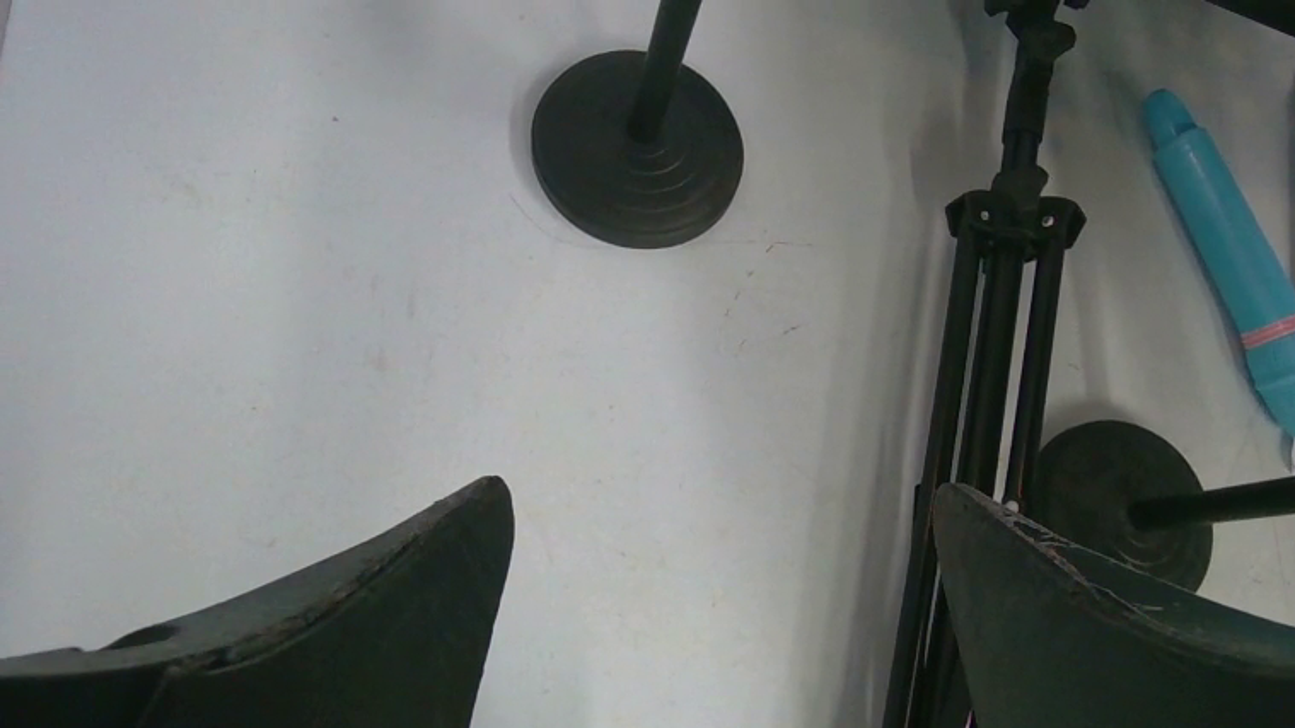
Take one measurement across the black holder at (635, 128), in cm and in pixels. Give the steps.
Physical size ≈ 10.9 cm
Edges: (608, 54), (666, 246)
Size in the image = sqrt((666 - 608)^2 + (246 - 54)^2) = 201 px
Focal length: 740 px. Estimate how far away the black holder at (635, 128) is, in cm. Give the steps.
Depth = focal length * physical size / size in the image = 740 * 10.9 / 201 = 40.1 cm
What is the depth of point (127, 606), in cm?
29.9
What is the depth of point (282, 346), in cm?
33.4
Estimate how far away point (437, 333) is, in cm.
35.1
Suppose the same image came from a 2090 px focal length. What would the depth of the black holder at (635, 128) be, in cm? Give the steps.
Depth = focal length * physical size / size in the image = 2090 * 10.9 / 201 = 113.3 cm
